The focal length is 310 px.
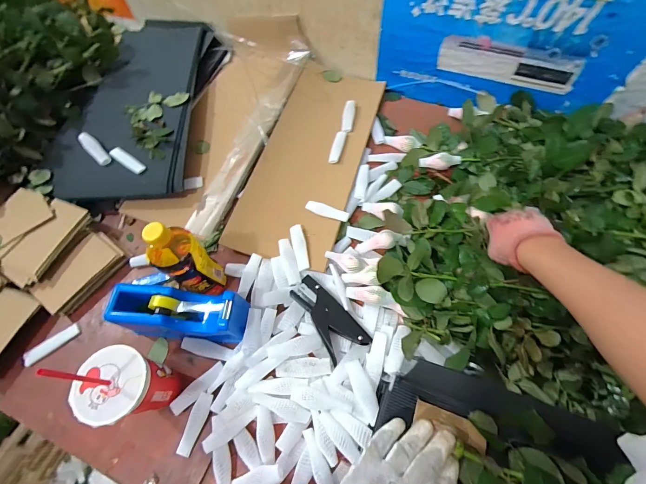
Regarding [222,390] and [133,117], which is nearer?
[222,390]

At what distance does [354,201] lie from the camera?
638mm

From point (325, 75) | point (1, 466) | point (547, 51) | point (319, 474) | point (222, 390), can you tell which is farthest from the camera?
point (1, 466)

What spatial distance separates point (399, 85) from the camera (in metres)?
0.816

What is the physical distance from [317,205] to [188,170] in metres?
0.295

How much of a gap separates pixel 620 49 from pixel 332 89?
0.571 meters

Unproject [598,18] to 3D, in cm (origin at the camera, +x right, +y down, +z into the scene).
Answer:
(49.2, -39.8, 56.2)

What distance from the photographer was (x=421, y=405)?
0.370 metres

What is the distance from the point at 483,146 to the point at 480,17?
0.251m

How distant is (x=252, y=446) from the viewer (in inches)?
18.12

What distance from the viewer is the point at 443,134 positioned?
682mm

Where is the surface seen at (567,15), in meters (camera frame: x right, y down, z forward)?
(0.443, -0.412, 0.571)

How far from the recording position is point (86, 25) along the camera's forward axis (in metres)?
0.962

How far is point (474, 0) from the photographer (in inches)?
23.83

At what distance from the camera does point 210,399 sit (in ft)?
1.608

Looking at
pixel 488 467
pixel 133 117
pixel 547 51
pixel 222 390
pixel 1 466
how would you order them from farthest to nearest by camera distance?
pixel 1 466 → pixel 133 117 → pixel 547 51 → pixel 222 390 → pixel 488 467

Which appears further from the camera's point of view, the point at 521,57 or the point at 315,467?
the point at 521,57

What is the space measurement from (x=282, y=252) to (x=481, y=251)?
336 millimetres

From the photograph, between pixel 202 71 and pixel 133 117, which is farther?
pixel 202 71

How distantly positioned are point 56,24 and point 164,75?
0.254 m

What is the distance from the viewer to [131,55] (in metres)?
0.861

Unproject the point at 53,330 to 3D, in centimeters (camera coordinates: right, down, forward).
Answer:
(-48.8, 15.9, 56.9)

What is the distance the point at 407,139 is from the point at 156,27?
2.704 ft
